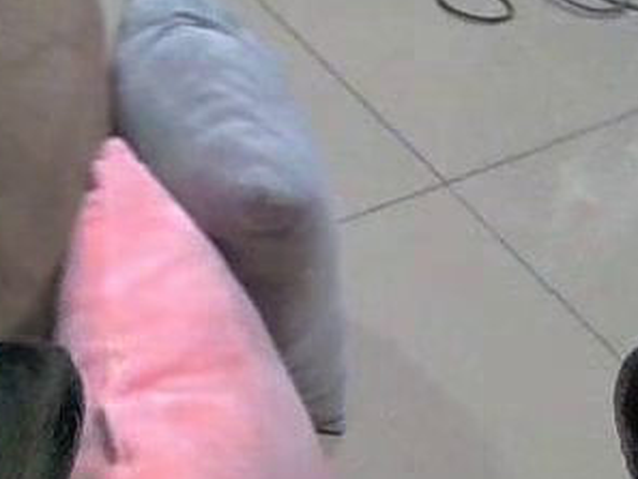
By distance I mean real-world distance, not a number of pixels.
Prompt: How far is the spot at pixel (102, 454) to the spot at pixel (508, 179)? No need to be exact. Don't use digits.
Response: eighty centimetres

Prompt: What distance is the spot at pixel (102, 454) from the camera at? No need to be exact. Don't use digits.
Response: forty-two centimetres

Prompt: For this image, determine the depth of the spot at pixel (419, 413). No need to be exact. Don't use digits.
Response: eighty-six centimetres

Prompt: Estimate the extra distance from the camera to the spot at pixel (484, 7) compared with the spot at pixel (11, 84). No need to be exact. Don't use digits.
Response: eighty-seven centimetres

